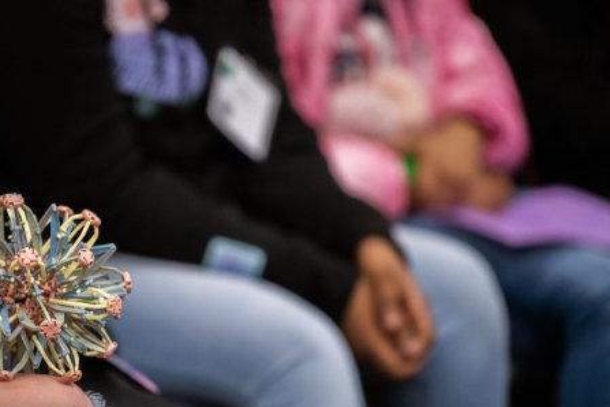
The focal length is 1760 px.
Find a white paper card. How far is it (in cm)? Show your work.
Pixel: (243, 104)
Endpoints: (225, 47), (259, 160)
Apparent size = sqrt((259 - 225)^2 + (160 - 47)^2) = 118 px
Actual size ≈ 10.5 cm
Depth = focal length * actual size / apparent size = 1760 * 10.5 / 118 = 156.6 cm
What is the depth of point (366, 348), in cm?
145.5
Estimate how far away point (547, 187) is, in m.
1.888
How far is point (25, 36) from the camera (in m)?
1.164
